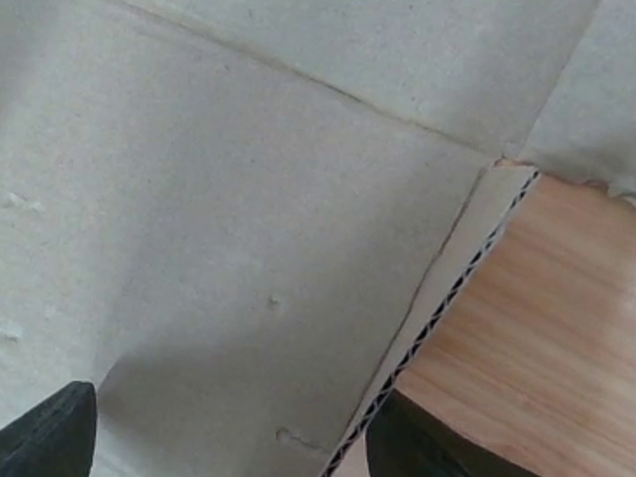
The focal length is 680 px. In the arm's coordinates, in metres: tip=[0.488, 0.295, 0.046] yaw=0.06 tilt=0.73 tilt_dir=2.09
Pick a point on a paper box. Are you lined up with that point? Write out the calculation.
Paper box: at (166, 147)
Spot straight below the gripper: (219, 386)
Gap right in the image ≈ -0.015 m
Gap up in the image ≈ 0.054 m
Image right, in the arm's axes = (cos(yaw), sin(yaw)) = (cos(0.06), sin(0.06)) = (0.998, 0.060)
Image up, in the arm's axes = (-sin(yaw), cos(yaw)) = (-0.060, 0.998)
Move = gap right · image right + gap up · image up = -0.015 · (0.998, 0.060) + 0.054 · (-0.060, 0.998) = (-0.018, 0.053) m
Target = tip + move = (0.488, 0.295) + (-0.018, 0.053) = (0.470, 0.348) m
Length of the move = √((-0.018)² + 0.053²) = 0.056 m
Lined up (within 0.02 m)? 0.056 ≥ 0.02, so no
